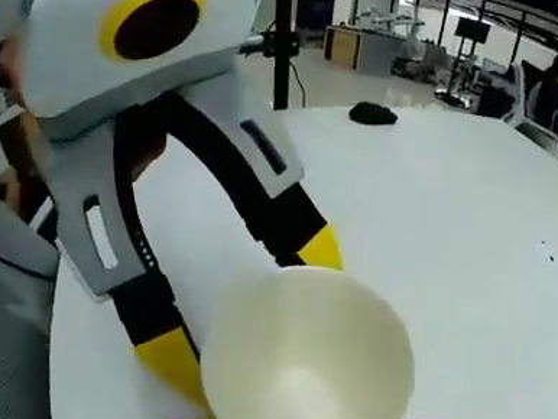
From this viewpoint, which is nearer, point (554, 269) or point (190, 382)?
point (190, 382)

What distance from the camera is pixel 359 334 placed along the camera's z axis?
99mm

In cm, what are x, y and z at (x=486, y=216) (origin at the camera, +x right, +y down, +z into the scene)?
(29.2, -0.5, 36.1)

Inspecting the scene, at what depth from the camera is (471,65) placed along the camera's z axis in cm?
352.1

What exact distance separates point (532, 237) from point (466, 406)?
0.31m

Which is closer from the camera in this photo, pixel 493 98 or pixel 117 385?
pixel 117 385

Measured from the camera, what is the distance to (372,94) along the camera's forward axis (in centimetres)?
330.9

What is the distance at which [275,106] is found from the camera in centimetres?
72.0

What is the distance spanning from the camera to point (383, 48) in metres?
4.16

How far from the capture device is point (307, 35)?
203.55 inches

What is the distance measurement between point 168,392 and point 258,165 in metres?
0.17

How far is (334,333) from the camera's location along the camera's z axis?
0.335 feet

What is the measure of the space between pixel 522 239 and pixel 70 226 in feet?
1.58

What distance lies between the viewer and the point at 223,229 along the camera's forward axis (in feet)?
1.04

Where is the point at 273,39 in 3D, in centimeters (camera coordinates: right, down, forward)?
(-1.8, -39.0, 61.5)

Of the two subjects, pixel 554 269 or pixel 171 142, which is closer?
pixel 554 269

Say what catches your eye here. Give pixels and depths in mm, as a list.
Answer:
- cup (308, 367): 93 mm

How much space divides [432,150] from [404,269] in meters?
0.33
